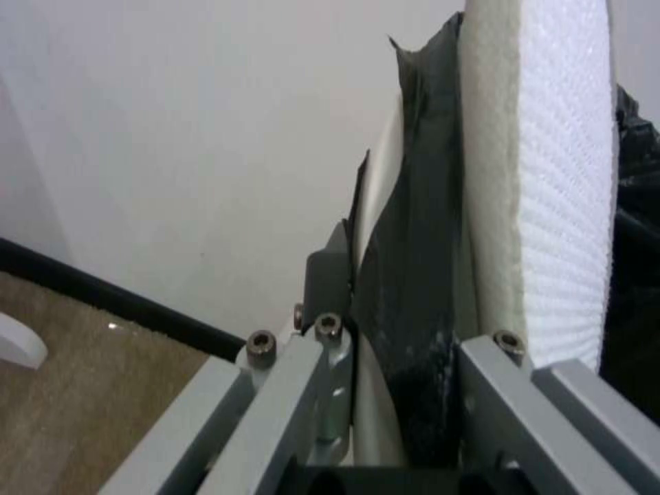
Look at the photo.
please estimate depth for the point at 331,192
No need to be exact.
49 centimetres
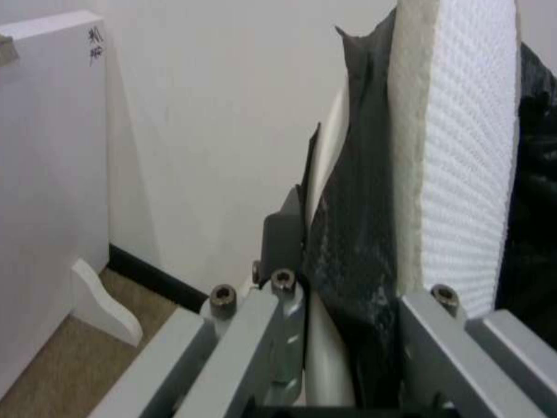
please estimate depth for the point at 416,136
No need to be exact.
10 centimetres
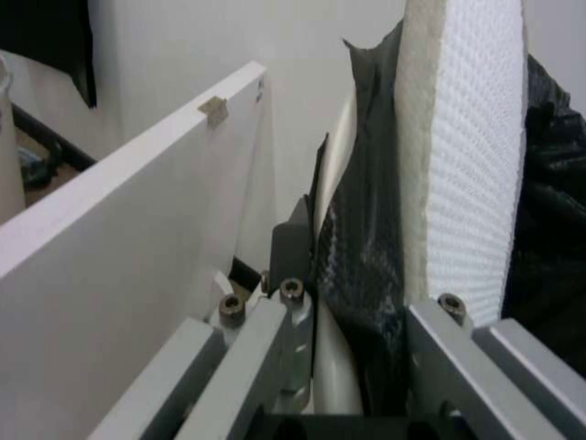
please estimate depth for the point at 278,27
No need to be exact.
51 centimetres
